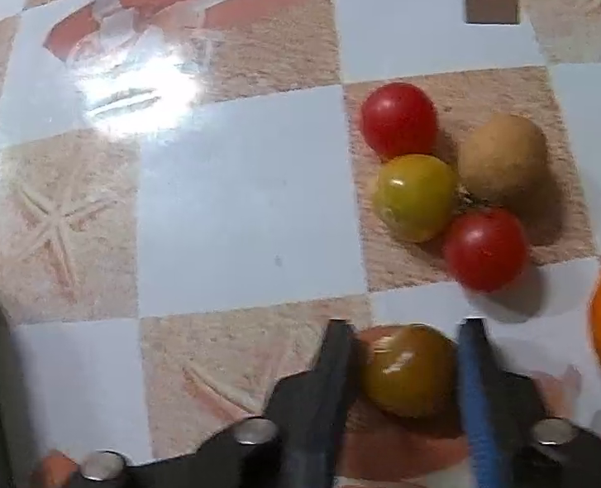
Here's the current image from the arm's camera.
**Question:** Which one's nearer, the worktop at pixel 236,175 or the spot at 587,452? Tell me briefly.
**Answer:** The spot at 587,452, by the look of it.

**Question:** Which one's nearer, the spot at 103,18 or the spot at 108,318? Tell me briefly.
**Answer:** The spot at 108,318, by the look of it.

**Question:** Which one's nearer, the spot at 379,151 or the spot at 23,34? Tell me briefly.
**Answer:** The spot at 379,151, by the look of it.

